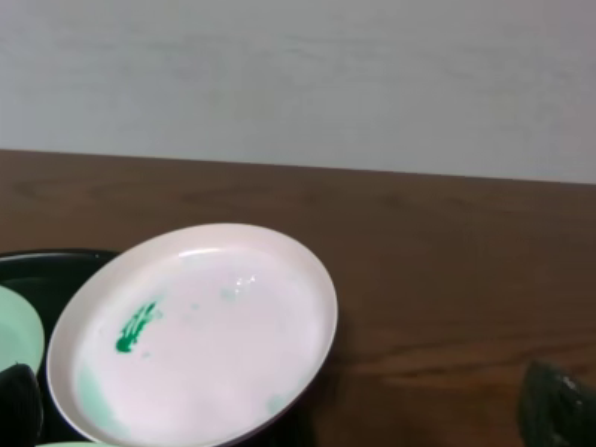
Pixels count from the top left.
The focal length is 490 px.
Prompt: How far left/right must the TCP travel to sit in line with the white plate located at [192, 337] (cm)? No need to be exact.
Response: left by 5 cm

Prompt: Project the fingertip-to-white plate located at [192, 337] vector onto the approach axis: how long is it (cm)? No need to be exact.
Response: roughly 18 cm

